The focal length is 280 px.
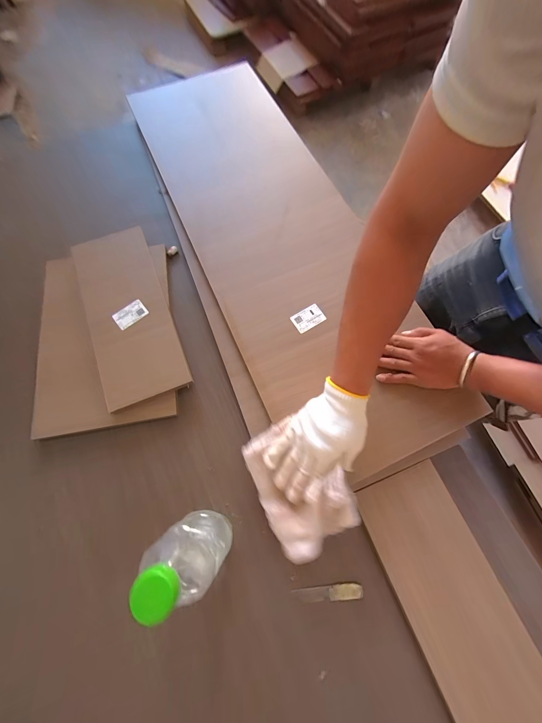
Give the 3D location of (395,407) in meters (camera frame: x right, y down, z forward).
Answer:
(0.219, 0.080, 0.487)

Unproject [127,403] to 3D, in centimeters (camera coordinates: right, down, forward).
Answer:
(-25.1, 7.3, 48.4)

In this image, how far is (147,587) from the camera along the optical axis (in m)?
0.25

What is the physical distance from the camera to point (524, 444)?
90.5 centimetres

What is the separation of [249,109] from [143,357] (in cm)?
90.1

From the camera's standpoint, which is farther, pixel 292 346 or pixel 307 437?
pixel 292 346

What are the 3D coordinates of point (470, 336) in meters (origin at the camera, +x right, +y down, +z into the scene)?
(0.415, -0.052, 0.578)

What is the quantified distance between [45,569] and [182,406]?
0.43 m

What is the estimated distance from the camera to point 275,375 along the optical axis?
50.1 cm

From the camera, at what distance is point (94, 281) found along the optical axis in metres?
0.54

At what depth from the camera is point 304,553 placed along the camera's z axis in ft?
1.30

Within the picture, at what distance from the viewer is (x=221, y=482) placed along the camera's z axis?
0.48 m

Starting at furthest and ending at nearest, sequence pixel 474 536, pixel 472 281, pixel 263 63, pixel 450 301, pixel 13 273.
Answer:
1. pixel 263 63
2. pixel 13 273
3. pixel 450 301
4. pixel 472 281
5. pixel 474 536

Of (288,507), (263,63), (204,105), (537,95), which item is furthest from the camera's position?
(263,63)

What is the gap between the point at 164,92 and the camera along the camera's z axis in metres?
0.75

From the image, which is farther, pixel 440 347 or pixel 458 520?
pixel 458 520

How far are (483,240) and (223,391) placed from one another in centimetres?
58.5

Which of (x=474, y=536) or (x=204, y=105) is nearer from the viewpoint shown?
(x=474, y=536)

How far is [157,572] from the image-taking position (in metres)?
0.26

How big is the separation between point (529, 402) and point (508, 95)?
13.79 inches

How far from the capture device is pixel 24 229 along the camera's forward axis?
83.9cm

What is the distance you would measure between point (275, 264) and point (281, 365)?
0.21 m

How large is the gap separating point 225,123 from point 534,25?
38.81 inches
